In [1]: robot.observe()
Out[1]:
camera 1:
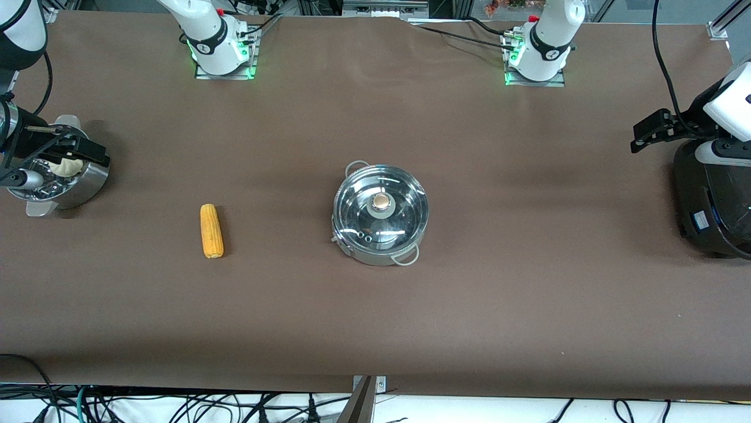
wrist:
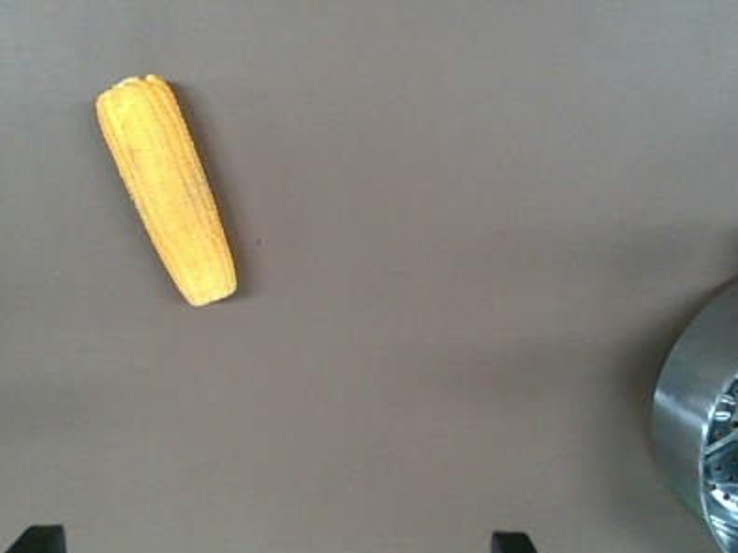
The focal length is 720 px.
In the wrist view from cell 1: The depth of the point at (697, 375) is 0.50 meters.
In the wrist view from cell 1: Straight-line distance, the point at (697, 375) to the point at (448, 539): 0.23 meters.
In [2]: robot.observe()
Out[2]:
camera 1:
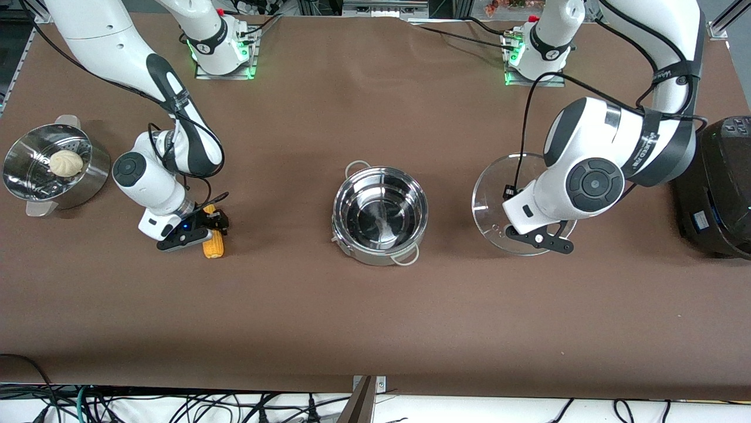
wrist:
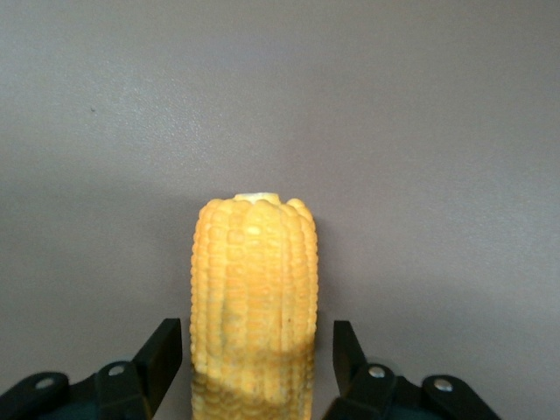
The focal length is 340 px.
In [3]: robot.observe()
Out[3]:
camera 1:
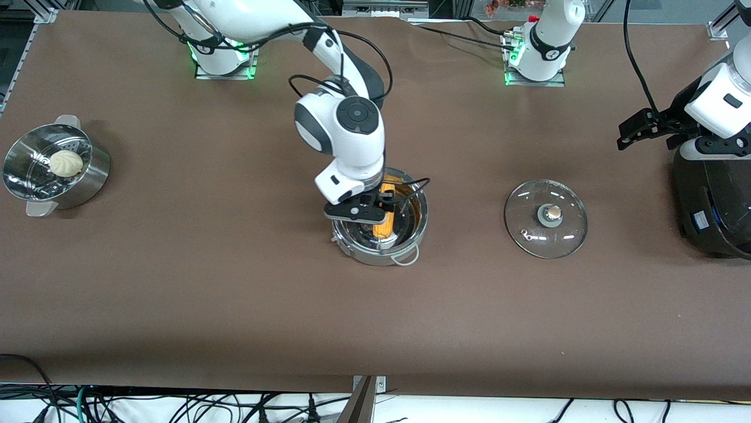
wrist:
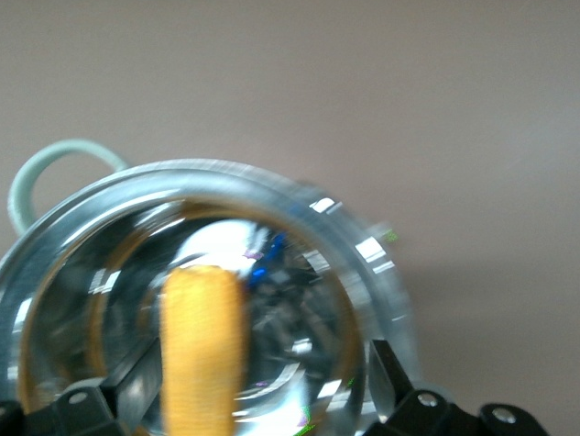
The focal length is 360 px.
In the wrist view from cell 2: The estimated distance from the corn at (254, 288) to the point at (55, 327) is 0.12 meters.
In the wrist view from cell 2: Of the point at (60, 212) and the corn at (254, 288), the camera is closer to the corn at (254, 288).
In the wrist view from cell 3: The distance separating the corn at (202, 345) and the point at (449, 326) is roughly 0.23 meters.
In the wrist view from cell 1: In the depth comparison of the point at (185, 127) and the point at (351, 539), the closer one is the point at (185, 127).
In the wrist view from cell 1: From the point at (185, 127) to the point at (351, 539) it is 0.34 meters.
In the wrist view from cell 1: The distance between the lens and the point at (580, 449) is 0.56 meters.
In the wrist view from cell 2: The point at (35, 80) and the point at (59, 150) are 0.04 meters apart.
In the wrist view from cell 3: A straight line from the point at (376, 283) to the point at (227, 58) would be 0.25 meters long.
